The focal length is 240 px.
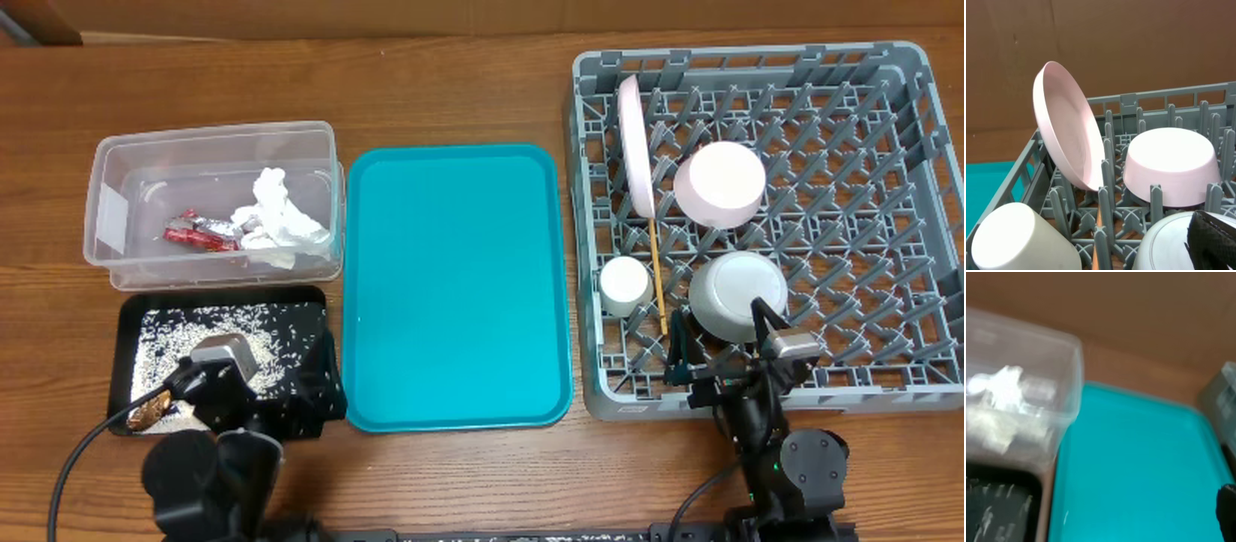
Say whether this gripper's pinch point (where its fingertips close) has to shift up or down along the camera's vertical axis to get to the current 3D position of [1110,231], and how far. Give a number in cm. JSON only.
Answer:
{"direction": "down", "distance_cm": 7.4}

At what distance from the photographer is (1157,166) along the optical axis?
0.272 meters

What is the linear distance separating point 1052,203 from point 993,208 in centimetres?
6.1

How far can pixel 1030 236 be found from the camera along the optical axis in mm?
173

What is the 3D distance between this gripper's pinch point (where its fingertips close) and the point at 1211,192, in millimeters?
187

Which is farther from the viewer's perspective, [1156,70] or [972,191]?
[1156,70]

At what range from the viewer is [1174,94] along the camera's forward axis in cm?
47.3

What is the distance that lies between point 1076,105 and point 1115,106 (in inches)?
5.40

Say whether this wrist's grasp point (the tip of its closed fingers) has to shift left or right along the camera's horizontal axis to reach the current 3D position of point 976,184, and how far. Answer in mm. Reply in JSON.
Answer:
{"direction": "left", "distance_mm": 225}

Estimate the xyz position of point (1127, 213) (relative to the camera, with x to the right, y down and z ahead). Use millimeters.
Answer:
(31, 94, 298)

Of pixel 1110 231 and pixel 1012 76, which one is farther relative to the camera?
pixel 1012 76

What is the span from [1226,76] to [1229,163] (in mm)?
300

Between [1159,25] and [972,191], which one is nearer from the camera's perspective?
[972,191]

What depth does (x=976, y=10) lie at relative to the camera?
0.527 meters

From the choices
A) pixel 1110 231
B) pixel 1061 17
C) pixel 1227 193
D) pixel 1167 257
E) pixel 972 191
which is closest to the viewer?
pixel 1167 257

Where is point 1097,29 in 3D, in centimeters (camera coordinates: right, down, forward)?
(-0.8, -23.2, 53.3)

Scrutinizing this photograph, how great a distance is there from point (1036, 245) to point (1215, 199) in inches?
6.63

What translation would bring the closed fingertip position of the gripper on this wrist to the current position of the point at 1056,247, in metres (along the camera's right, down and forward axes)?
(-0.025, 0.058, 0.104)

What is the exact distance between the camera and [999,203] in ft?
0.773

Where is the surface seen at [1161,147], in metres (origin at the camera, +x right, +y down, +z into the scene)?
(0.070, 0.015, 0.299)

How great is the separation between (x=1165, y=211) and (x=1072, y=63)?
0.407m

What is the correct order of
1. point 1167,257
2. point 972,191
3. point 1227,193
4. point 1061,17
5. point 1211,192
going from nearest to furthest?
1. point 1167,257
2. point 1211,192
3. point 1227,193
4. point 972,191
5. point 1061,17

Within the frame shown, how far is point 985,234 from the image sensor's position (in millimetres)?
182

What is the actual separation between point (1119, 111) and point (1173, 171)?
25.8 cm

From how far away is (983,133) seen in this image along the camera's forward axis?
65.8 centimetres

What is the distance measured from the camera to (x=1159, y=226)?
0.199 meters

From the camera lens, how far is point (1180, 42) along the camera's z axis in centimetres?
54.1
